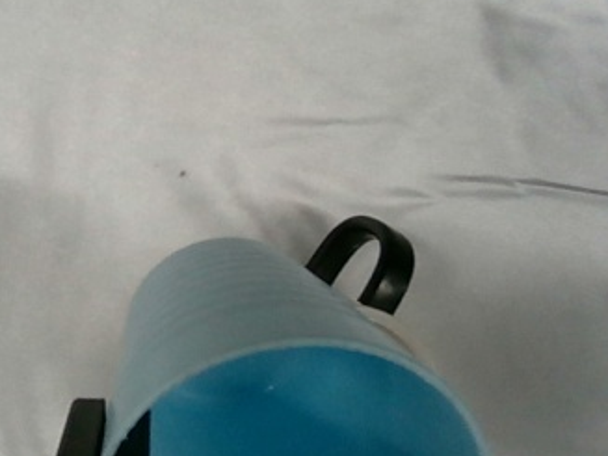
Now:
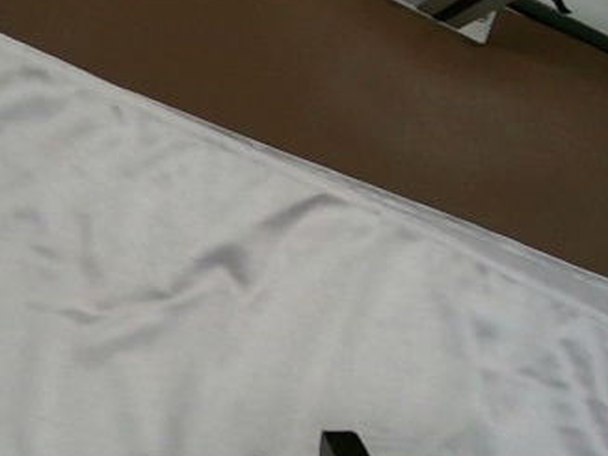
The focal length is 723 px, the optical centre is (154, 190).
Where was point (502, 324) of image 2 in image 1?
out of view
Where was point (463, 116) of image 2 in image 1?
out of view
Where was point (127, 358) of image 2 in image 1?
out of view
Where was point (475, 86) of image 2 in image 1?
out of view
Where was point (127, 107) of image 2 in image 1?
out of view
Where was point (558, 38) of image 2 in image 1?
out of view
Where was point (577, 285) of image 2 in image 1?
out of view
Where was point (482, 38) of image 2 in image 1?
out of view
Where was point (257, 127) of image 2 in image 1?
out of view
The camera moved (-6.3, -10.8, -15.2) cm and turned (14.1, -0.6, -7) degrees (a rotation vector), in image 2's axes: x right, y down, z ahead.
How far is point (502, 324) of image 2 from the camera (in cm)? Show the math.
In image 1: out of view, so can't triangulate
Estimated depth ≈ 51.5 cm
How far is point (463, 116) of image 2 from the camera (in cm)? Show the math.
In image 1: out of view, so can't triangulate
Estimated depth ≈ 52.7 cm
